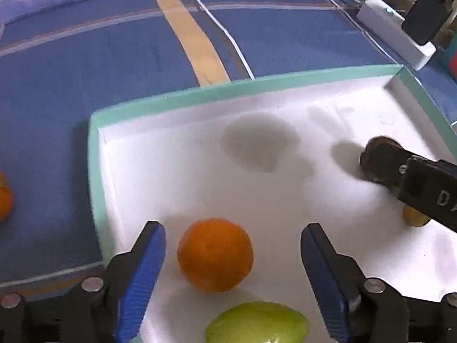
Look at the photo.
Q: For a 0.92in opening, is the orange narrow enough?
A: no
Q: Of the blue plaid cloth and the orange, which has the smaller depth?
A: orange
Q: The orange at (214, 254) and the green fruit at (255, 338): distance? Give it in inches. Roughly is fine. Leave out the unit.
A: 2
